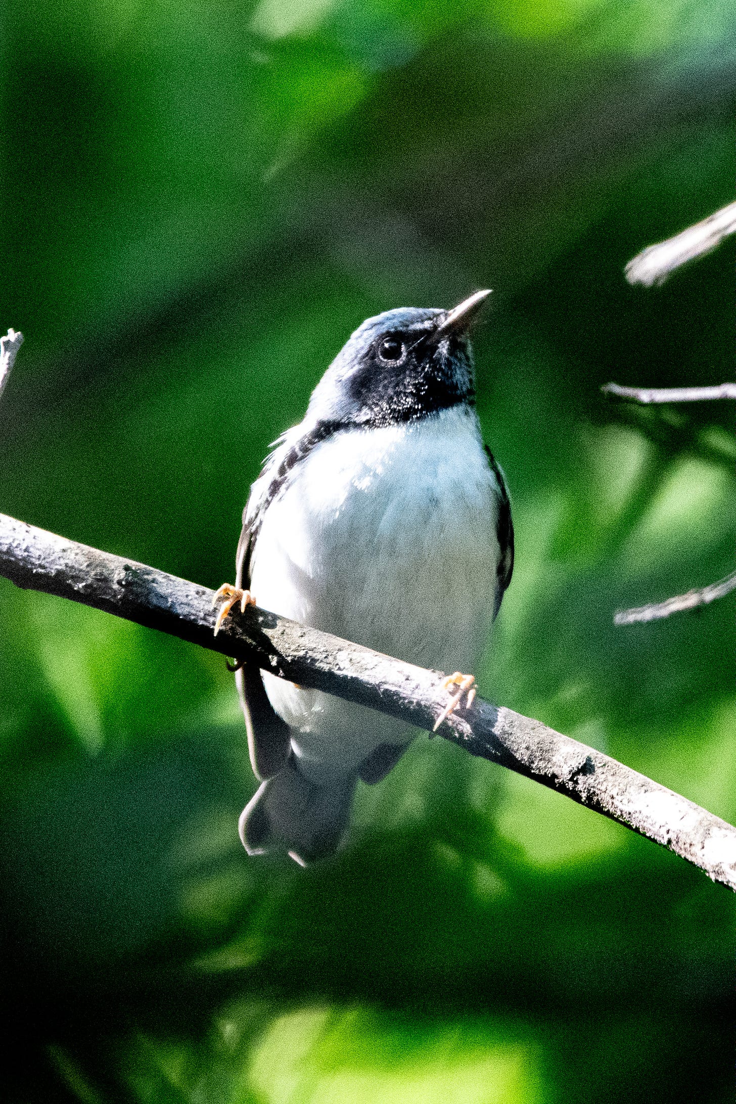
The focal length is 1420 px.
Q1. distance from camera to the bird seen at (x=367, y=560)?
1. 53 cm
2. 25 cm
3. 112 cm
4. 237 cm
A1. 2

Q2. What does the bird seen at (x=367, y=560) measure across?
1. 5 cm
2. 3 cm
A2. 1

